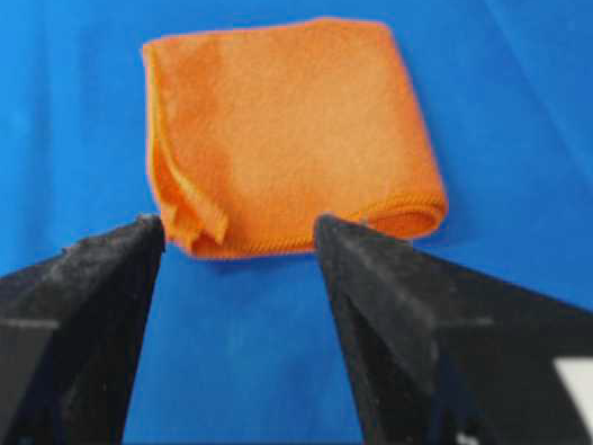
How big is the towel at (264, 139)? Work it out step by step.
True span ≈ 14.4 cm
Edge pixels: (147, 154), (422, 121)
Span in the image = √((422 - 147)² + (154 - 121)²) = 277 px
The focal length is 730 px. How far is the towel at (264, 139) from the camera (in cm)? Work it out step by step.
Depth = focal length × true span / span in the image = 730 × 14.4 / 277 = 37.9 cm
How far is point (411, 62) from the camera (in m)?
0.421
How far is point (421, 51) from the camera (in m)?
0.426
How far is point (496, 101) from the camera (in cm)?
39.8
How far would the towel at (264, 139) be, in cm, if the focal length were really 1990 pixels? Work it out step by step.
Depth = focal length × true span / span in the image = 1990 × 14.4 / 277 = 103.5 cm
